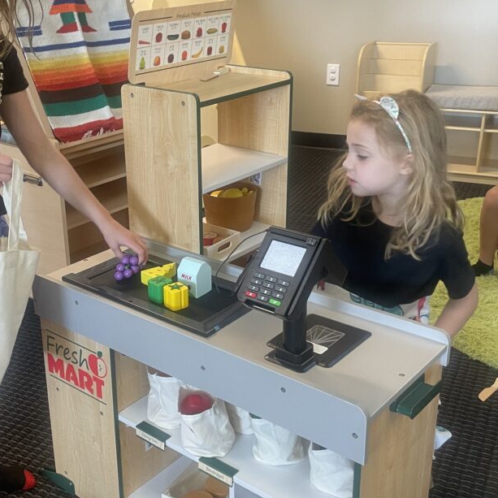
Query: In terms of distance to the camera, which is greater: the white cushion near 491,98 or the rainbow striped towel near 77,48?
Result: The white cushion is the farther one.
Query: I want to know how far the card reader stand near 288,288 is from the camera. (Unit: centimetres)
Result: That's 191.7cm.
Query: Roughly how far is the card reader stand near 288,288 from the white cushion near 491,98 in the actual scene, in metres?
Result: I'd say 2.771m.
